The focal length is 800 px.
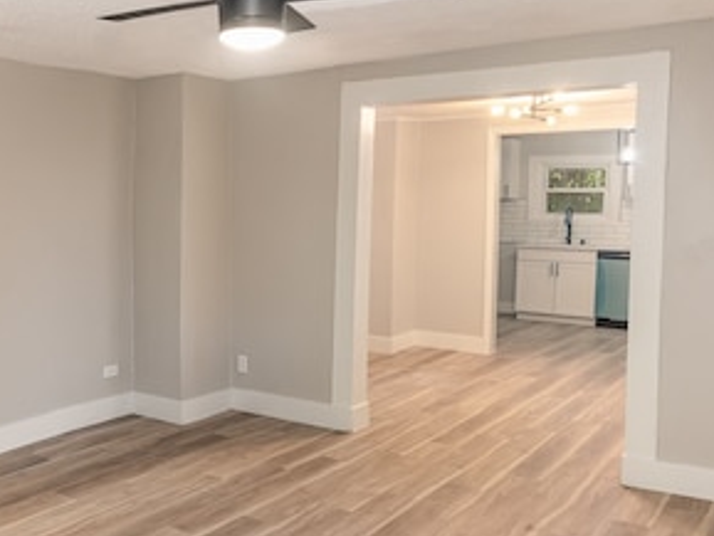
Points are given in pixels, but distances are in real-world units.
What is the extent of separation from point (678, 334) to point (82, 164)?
3.52 meters

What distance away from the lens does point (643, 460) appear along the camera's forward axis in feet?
14.0

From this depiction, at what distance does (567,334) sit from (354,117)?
503 centimetres

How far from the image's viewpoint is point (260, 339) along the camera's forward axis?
542 cm

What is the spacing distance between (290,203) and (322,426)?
1.46 meters

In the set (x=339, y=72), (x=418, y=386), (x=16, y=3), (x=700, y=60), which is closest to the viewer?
(x=16, y=3)

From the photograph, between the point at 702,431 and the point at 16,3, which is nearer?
the point at 16,3

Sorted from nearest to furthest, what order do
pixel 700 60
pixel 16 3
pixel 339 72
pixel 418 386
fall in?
1. pixel 16 3
2. pixel 700 60
3. pixel 339 72
4. pixel 418 386

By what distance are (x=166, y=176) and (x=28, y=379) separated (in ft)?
5.10

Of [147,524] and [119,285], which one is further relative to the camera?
[119,285]

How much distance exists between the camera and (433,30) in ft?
13.1

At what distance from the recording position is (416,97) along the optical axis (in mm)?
4726

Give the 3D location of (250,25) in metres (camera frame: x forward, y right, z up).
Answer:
(2.37, -0.33, 0.73)

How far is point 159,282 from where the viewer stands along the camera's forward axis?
5.19 metres

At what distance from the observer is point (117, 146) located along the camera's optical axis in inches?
201

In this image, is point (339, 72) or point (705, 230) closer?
point (705, 230)

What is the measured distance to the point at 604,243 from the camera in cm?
1024

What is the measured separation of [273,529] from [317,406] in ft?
5.55

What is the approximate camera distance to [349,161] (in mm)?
4995

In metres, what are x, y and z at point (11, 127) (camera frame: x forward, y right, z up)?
(4.40, -2.01, 0.82)

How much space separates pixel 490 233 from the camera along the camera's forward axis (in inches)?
312

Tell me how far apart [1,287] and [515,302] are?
706cm

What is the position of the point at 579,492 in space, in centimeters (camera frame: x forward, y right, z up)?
(419, 109, -113)
